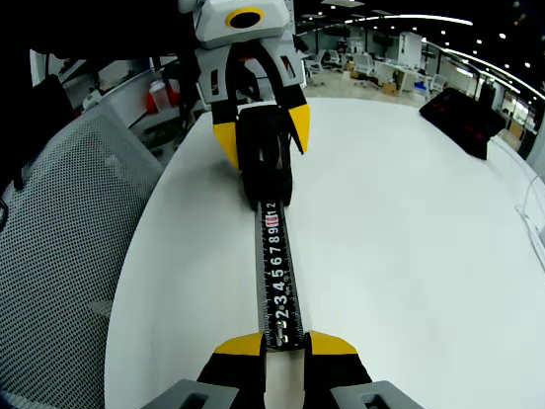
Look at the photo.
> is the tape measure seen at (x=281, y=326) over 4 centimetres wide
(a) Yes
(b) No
b
